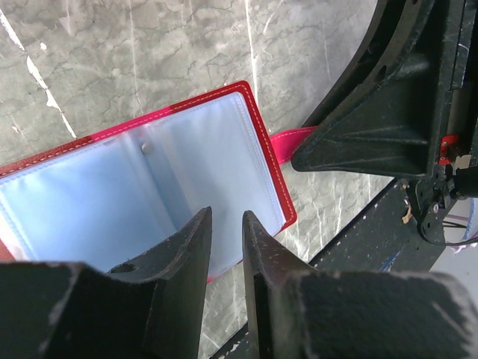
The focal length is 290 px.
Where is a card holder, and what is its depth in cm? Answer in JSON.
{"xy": [100, 202], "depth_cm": 14.0}
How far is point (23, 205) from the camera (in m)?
0.126
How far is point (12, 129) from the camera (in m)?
0.125
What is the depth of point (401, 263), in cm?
29.8
